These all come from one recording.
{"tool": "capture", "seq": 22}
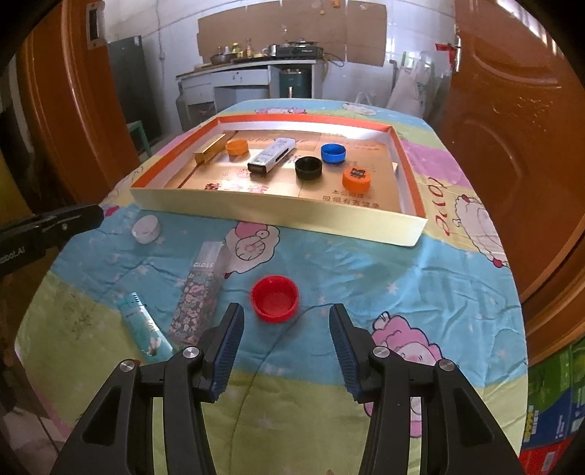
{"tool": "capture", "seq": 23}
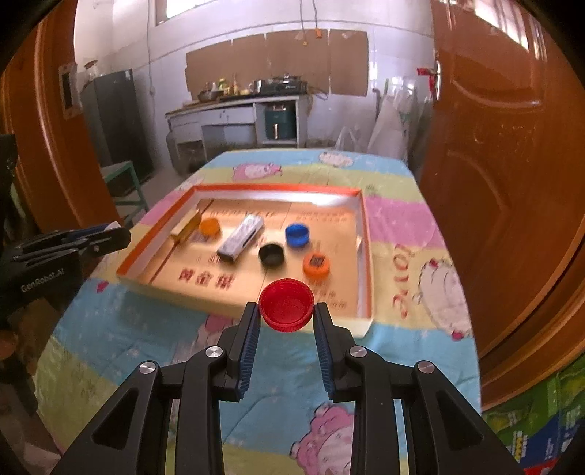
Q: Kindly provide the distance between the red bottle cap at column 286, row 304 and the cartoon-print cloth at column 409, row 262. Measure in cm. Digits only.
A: 20.4
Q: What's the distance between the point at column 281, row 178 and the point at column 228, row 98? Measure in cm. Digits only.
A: 145.3
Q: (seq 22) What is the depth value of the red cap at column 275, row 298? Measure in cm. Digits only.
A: 14.6
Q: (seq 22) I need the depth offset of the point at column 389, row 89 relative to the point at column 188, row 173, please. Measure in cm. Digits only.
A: 115.6
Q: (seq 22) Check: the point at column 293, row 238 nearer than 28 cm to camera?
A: Yes
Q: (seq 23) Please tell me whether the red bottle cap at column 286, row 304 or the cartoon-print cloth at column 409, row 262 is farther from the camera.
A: cartoon-print cloth
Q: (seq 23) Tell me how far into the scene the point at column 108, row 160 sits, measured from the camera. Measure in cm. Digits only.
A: 171.7
